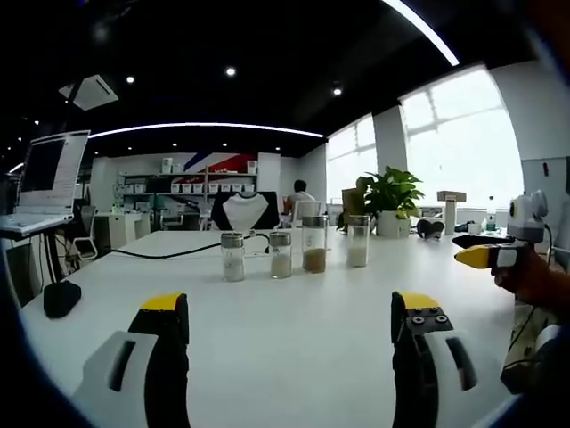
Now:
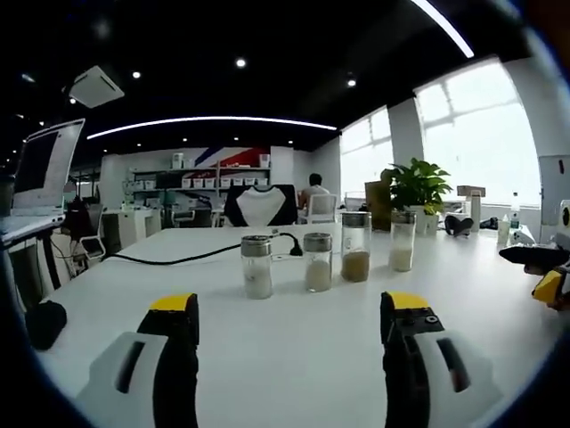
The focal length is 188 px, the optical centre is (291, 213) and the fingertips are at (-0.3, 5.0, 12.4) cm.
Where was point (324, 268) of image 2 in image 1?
[285, 260]
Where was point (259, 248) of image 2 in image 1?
[234, 241]
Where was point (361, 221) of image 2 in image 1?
[316, 222]
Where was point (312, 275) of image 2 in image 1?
[275, 265]
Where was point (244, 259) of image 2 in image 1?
[223, 251]
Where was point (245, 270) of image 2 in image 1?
[224, 260]
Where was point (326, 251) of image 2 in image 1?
[287, 246]
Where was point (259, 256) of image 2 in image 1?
[234, 248]
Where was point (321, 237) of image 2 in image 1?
[282, 234]
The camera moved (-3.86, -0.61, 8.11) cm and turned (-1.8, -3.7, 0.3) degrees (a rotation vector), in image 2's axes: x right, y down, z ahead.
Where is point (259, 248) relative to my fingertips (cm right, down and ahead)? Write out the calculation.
Same point in image 1: (234, 241)
Lens distortion: too large to triangulate
Depth ≈ 24.9 cm
Right of the camera = (x - centre x) * depth / focal length = (259 - 291) * 24.9 / 188 = -4.2 cm
Down from the camera = (y - centre y) * depth / focal length = (248 - 213) * 24.9 / 188 = 4.6 cm
From the fingertips = (right, down, depth) - fingertips = (-4.2, 4.6, 24.9) - (-0.3, 5.0, 12.4) = (-3.9, -0.4, 12.5) cm
Between the fingers? no
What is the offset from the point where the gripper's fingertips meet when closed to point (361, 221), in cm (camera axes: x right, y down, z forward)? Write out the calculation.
Same point in image 1: (316, 222)
Lens distortion: too large to triangulate
Depth ≈ 29.8 cm
Right of the camera ≈ 11.6 cm
Down from the camera ≈ 1.4 cm
From the fingertips = (right, down, depth) - fingertips = (11.6, 1.4, 29.8) - (-0.3, 5.0, 12.4) = (11.9, -3.6, 17.4) cm
Between the fingers? no
